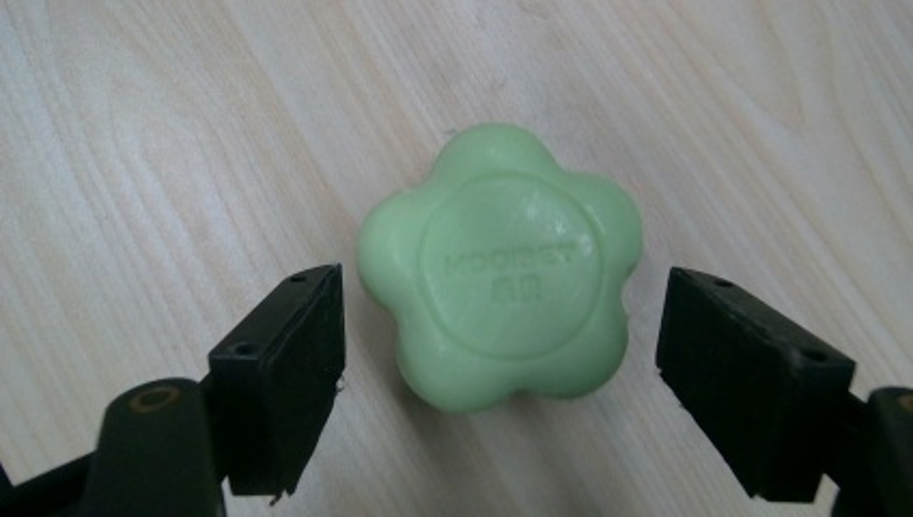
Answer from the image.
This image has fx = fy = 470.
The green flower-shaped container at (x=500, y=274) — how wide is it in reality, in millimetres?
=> 59
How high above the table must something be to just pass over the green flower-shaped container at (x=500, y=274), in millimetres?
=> 36
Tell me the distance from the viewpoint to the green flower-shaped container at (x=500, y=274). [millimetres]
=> 95
